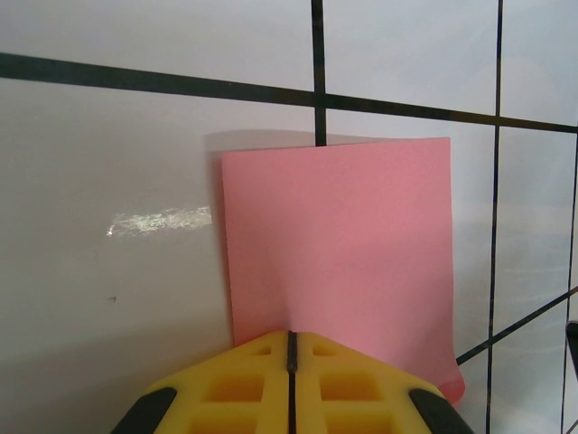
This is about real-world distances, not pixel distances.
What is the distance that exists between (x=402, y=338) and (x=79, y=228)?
106mm

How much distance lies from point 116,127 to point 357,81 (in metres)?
0.067

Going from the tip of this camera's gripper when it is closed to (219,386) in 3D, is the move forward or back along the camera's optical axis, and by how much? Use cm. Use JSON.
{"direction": "back", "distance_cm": 2.3}

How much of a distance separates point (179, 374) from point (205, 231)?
0.030 meters

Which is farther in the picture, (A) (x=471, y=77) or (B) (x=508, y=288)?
(B) (x=508, y=288)

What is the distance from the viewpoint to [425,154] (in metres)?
0.124

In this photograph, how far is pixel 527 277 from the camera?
0.183 meters

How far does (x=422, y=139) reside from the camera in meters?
0.123

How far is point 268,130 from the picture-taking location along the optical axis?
3.46 inches

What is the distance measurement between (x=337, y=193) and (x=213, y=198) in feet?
0.121

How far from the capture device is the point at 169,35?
73 millimetres

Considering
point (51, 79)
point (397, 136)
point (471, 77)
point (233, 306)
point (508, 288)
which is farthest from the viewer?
point (508, 288)

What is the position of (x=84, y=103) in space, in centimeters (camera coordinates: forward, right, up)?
(6.5, -3.7, 2.1)

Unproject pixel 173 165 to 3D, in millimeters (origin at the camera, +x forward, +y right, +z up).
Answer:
(75, -24, 11)

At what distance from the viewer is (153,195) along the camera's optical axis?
73 mm

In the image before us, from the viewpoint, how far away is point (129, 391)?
0.073 metres

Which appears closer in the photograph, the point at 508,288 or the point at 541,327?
the point at 508,288

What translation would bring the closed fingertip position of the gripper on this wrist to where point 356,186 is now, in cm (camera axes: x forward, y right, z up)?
(1.1, 1.9, 4.4)

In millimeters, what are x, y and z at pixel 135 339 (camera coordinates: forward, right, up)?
(73, -31, -25)

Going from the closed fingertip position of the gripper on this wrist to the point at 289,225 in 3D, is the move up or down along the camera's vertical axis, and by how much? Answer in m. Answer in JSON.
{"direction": "up", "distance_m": 0.033}

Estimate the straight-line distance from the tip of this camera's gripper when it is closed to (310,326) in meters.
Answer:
0.009

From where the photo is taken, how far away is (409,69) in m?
0.117

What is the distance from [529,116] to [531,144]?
0.014 m

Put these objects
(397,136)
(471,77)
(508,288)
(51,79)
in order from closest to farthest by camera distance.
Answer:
(51,79), (397,136), (471,77), (508,288)

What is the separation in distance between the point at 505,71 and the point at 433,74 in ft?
0.178

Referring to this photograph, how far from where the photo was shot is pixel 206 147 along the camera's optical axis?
7.9 cm
